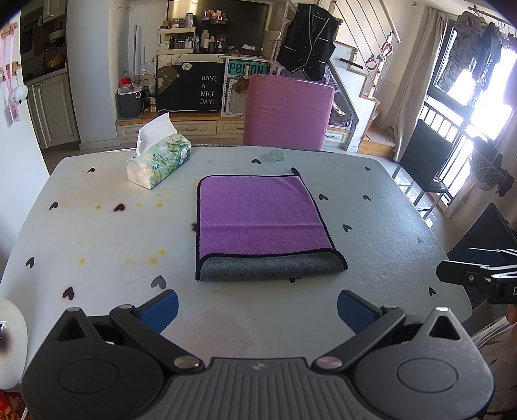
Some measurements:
Operator: After turning the printed photo 360 degrees, which side of the black chair located at (426, 162) is the pink chair located at (287, 113) on, left or right?
Robot: left
Operator: If this photo were printed on thin paper and viewed from the back against a light, which side would the black chair located at (426, 162) be on, right or left?
Robot: left
